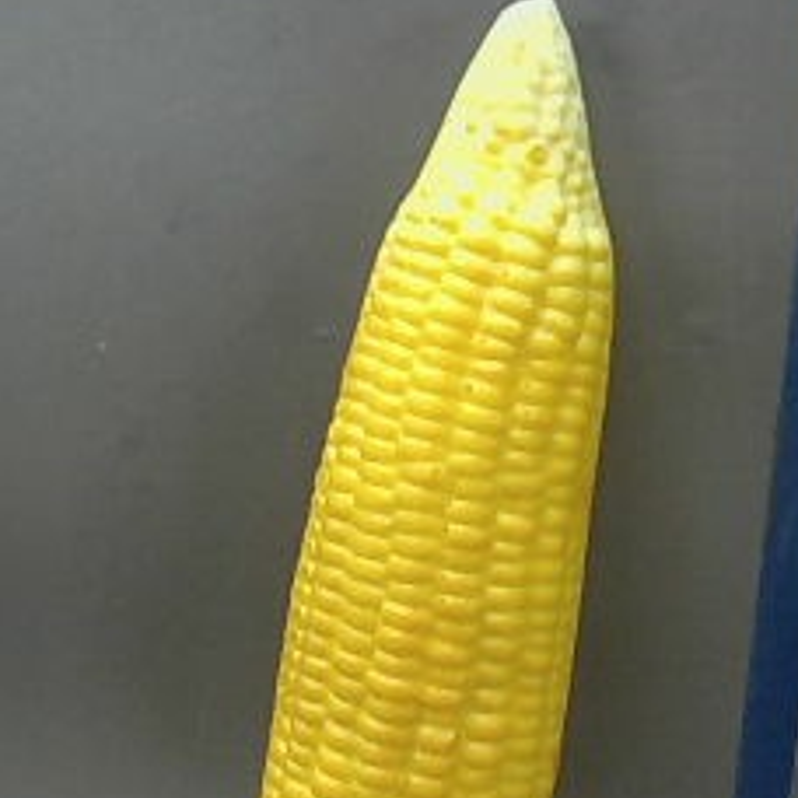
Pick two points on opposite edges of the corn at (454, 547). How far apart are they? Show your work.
Real size: about 4.5 cm
Edges: (309, 525), (582, 567)
Size in the image = sqrt((582 - 309)^2 + (567 - 525)^2) = 276 px
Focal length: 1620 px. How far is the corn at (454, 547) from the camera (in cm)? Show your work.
Depth = focal length * real size / size in the image = 1620 * 4.5 / 276 = 26.4 cm
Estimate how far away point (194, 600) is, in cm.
30.9
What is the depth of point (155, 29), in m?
0.290
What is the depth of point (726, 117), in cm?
27.6
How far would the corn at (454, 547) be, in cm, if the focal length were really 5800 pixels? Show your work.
Depth = focal length * real size / size in the image = 5800 * 4.5 / 276 = 94.6 cm
